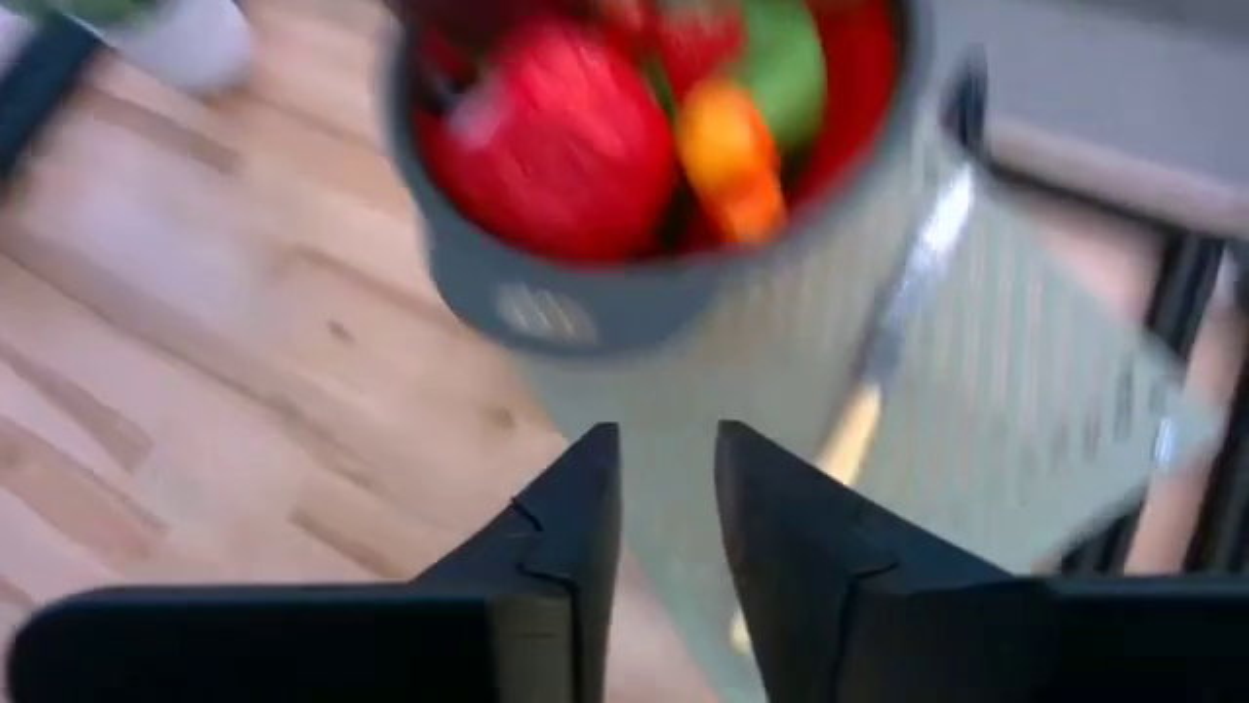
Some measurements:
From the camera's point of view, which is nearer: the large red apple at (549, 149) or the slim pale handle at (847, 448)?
the large red apple
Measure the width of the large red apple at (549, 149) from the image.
74 millimetres
